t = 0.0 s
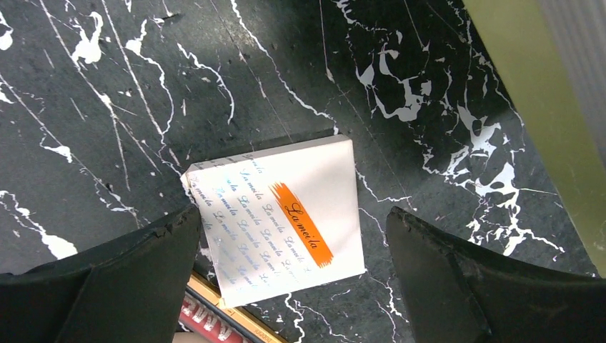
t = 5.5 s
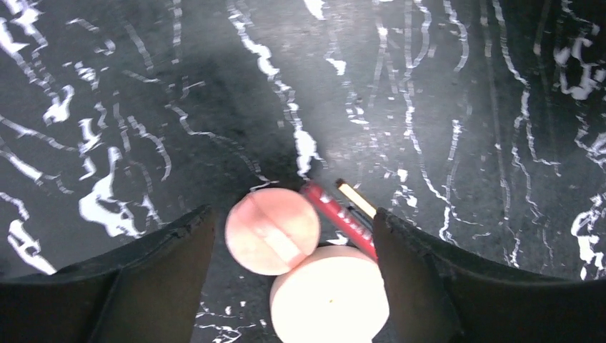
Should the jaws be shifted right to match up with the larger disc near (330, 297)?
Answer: yes
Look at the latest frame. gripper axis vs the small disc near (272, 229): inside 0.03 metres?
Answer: no
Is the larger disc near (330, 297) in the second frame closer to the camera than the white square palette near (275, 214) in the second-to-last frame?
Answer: no
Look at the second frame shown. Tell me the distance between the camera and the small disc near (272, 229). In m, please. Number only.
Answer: 0.190
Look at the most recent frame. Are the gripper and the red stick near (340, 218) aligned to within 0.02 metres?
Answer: no
